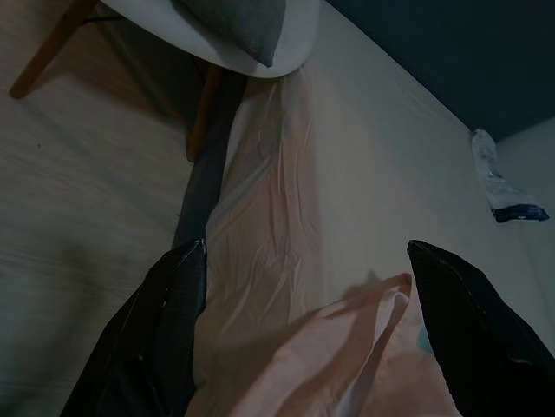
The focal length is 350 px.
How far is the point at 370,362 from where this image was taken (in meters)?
0.371

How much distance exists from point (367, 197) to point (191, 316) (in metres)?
0.490

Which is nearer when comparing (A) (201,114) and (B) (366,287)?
(B) (366,287)

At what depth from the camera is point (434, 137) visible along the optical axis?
3.010ft

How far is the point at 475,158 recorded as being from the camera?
3.579ft

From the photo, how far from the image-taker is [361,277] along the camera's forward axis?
0.455 m

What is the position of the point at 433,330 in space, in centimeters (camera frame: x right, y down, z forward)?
(4.0, 3.5, 9.6)

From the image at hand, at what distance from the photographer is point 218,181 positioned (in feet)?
2.318

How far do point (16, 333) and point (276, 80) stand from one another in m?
0.627

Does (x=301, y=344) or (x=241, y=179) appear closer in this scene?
(x=301, y=344)

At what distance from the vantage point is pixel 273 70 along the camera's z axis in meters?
0.577

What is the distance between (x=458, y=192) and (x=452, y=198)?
5.5 centimetres

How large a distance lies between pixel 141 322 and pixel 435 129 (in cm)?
100.8

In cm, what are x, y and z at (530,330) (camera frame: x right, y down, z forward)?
(5.1, 2.7, 7.4)

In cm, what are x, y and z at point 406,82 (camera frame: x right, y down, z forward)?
(32.5, -32.3, 94.9)

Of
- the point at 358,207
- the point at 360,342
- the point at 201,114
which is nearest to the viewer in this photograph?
the point at 360,342

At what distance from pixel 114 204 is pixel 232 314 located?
438 millimetres

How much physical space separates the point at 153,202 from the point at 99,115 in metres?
0.243

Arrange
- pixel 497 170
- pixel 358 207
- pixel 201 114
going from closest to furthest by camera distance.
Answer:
1. pixel 358 207
2. pixel 201 114
3. pixel 497 170

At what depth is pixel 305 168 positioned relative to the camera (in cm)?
50.9

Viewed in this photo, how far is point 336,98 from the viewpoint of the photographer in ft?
2.096

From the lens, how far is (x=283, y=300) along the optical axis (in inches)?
16.47
